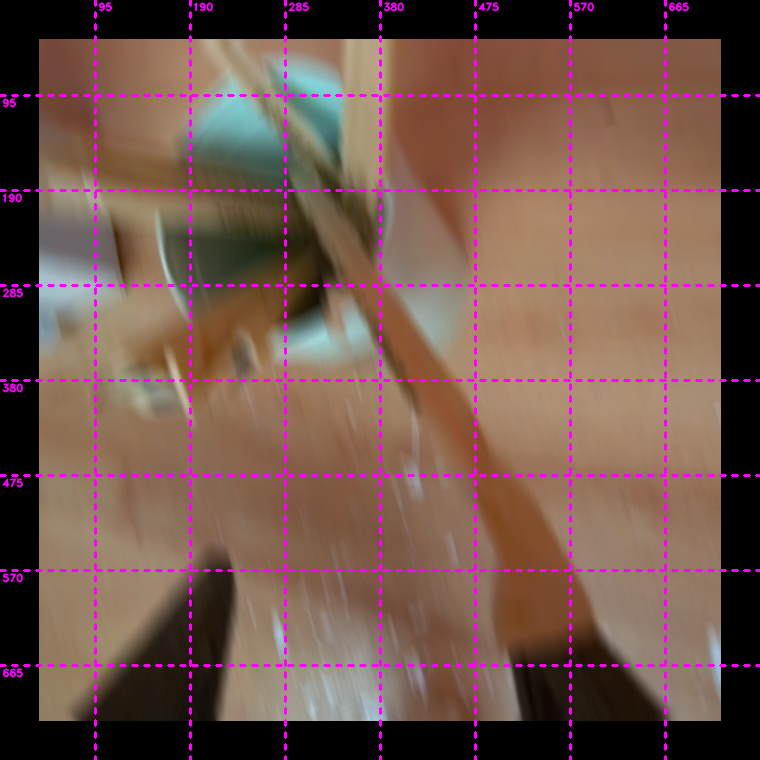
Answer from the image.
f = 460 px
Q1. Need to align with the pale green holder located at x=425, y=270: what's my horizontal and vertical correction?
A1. Shift it 23 mm right and 11 mm up.

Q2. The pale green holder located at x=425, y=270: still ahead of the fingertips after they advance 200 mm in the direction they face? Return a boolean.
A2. False

